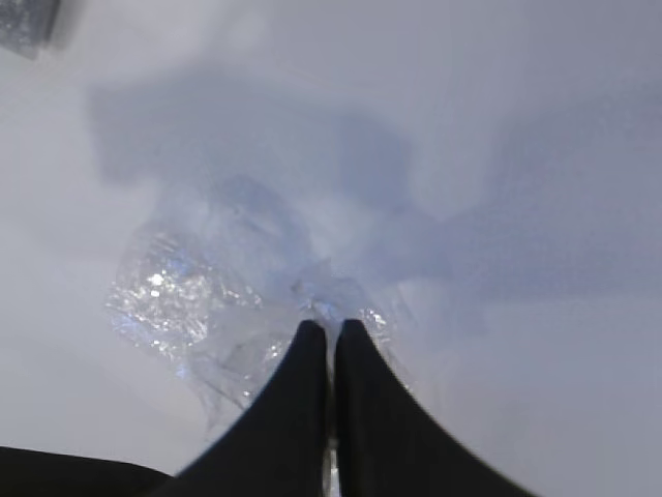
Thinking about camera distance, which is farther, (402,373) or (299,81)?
(402,373)

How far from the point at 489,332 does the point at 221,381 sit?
8.5 cm

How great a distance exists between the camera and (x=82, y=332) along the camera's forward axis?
163 millimetres

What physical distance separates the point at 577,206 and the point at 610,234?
1.2cm

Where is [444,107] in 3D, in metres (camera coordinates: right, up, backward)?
(0.027, 0.029, -0.122)

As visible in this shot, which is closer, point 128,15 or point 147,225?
point 128,15

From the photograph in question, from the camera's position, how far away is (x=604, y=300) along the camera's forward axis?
0.138 m

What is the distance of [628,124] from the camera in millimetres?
119

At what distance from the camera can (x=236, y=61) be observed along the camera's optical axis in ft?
0.404

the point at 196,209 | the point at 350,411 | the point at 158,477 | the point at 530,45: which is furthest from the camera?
the point at 158,477

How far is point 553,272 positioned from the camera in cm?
13.7

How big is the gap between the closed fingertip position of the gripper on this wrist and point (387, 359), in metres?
0.041

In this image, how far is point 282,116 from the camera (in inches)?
5.02

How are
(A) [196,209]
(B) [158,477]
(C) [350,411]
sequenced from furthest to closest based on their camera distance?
(B) [158,477]
(A) [196,209]
(C) [350,411]

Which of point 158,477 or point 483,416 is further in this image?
point 158,477

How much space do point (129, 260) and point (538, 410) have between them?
0.429 ft

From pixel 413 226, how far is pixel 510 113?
0.037m

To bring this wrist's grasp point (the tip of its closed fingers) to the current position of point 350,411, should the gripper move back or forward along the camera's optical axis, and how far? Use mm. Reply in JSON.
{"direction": "back", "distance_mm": 35}

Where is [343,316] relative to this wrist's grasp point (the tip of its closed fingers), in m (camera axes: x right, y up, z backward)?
(0.004, 0.000, -0.029)

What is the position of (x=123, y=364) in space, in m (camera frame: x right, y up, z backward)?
(-0.068, -0.044, -0.167)

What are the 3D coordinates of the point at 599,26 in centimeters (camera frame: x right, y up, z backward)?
(5.8, 4.4, -11.2)

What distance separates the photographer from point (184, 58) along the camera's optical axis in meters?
0.124

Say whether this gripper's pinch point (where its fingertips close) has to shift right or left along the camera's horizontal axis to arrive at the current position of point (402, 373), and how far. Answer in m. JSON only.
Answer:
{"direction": "right", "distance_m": 0.023}

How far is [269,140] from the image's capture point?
0.130 meters

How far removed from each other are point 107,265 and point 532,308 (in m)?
0.123

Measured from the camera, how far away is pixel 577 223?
0.428 ft

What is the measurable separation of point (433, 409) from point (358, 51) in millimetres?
110
